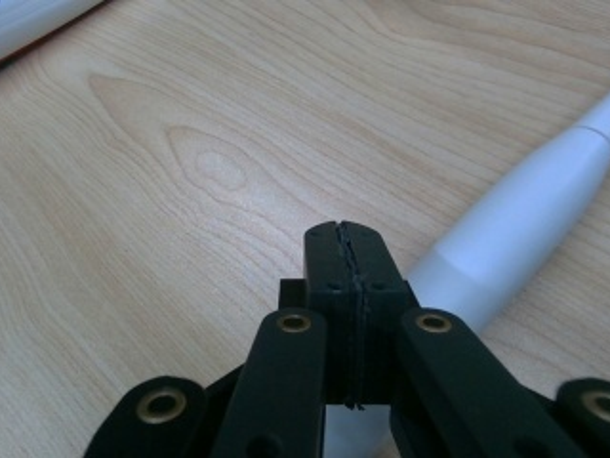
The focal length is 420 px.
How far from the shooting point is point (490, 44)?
0.545ft

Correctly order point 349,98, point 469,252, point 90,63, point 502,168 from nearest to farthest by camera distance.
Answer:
1. point 469,252
2. point 502,168
3. point 349,98
4. point 90,63

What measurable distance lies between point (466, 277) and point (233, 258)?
0.07 metres

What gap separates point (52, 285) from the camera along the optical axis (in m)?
0.15

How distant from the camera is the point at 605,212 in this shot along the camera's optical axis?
0.13 meters

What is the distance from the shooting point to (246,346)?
128 millimetres

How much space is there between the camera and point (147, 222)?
0.498ft

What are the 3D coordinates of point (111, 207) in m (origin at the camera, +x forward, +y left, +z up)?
(0.157, 0.073, 0.008)

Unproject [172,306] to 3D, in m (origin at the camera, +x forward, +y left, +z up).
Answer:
(0.137, 0.044, -0.025)

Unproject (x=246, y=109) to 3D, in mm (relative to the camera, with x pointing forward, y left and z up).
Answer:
(168, 24, 48)

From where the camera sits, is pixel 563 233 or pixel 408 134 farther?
pixel 408 134

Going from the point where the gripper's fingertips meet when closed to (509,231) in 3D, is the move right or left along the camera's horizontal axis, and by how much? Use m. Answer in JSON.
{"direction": "right", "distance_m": 0.052}

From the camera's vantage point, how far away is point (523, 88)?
15.5cm

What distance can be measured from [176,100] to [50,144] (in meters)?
0.06

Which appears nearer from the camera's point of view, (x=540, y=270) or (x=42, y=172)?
(x=540, y=270)

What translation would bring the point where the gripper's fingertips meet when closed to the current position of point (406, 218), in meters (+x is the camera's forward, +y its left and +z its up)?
(0.026, -0.025, 0.010)

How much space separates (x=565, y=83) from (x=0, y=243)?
0.22m

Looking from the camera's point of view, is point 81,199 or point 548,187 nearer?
point 548,187

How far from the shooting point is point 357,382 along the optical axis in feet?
0.26

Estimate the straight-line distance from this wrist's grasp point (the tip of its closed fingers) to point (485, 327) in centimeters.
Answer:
5.0

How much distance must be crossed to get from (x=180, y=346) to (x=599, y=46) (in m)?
0.19

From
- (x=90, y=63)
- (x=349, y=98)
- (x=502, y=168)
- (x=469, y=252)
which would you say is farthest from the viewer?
(x=90, y=63)

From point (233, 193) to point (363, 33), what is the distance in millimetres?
92

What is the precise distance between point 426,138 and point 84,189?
132 mm

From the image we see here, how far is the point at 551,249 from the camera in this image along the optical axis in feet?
0.41

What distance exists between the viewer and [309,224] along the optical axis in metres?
0.14

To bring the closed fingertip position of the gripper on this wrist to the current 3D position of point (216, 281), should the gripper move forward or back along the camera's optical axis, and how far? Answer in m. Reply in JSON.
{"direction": "forward", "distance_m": 0.026}
